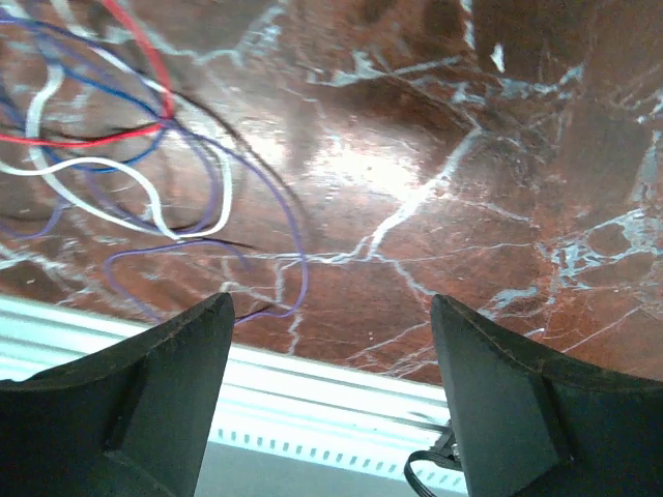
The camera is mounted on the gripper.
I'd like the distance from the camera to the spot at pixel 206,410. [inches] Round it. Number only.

5

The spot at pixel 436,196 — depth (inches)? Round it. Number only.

7

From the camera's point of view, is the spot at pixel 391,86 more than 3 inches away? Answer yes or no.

Yes.

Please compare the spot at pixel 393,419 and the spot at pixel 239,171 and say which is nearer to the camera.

spot at pixel 239,171

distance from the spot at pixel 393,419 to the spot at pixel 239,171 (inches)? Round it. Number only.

8

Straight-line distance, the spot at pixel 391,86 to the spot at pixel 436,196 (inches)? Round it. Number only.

2

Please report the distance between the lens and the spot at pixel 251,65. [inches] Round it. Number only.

6

